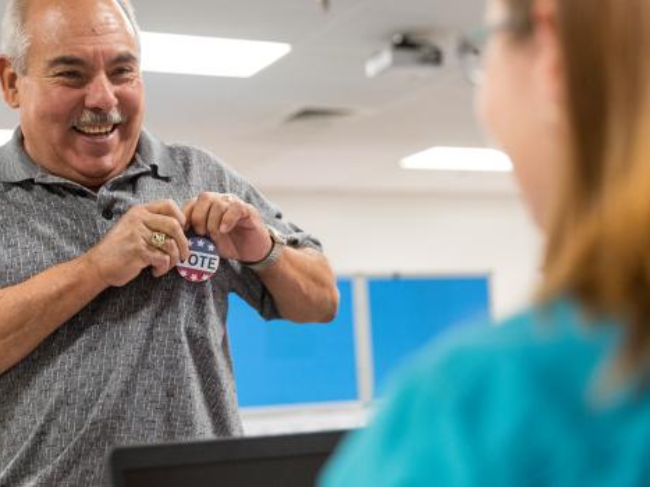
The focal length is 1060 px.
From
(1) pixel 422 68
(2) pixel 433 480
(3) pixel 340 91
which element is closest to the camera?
(2) pixel 433 480

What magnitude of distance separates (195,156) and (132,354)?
38 centimetres

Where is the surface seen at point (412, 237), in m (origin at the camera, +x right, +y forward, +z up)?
(0.75, 9.16, 0.05)

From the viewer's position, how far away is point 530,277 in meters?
0.53

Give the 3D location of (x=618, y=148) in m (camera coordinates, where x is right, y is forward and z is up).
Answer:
(0.13, 0.47, 0.04)

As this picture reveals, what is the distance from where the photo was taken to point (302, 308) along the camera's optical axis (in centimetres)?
162

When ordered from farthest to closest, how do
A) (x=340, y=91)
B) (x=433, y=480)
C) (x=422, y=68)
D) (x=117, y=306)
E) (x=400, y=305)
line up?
(x=400, y=305) → (x=340, y=91) → (x=422, y=68) → (x=117, y=306) → (x=433, y=480)

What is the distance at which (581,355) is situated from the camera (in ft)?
1.49

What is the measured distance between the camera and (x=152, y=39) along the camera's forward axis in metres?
4.28

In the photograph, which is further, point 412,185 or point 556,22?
point 412,185

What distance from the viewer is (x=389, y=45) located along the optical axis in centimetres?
440

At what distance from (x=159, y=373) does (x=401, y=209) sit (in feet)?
25.4

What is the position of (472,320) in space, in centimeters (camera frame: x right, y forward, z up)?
(7, 53, -4)

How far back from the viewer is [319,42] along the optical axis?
4.44m

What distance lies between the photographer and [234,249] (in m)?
1.51

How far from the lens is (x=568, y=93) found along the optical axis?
484 millimetres

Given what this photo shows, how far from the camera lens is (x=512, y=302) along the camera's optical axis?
508 millimetres

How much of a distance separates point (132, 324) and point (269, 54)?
10.7ft

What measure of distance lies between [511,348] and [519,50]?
16 cm

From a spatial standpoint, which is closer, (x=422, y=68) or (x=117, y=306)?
(x=117, y=306)

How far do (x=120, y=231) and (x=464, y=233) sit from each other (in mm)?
8230

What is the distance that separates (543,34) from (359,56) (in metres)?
4.24

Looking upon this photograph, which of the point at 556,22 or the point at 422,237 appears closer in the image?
the point at 556,22
